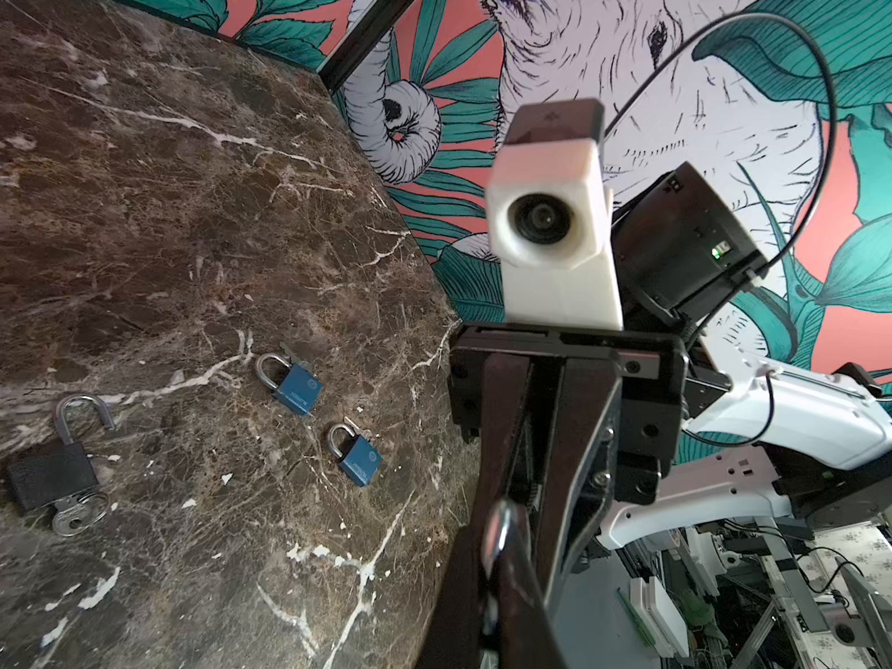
If the camera image were flipped horizontally, on which side of the lock at (54, 480) would the blue padlock at (299, 388) appear, left or right?
left
With a horizontal ruler's zero at the left edge of the photo, which has the smaller reading, the blue padlock at (299, 388) or the lock at (54, 480)?
the lock
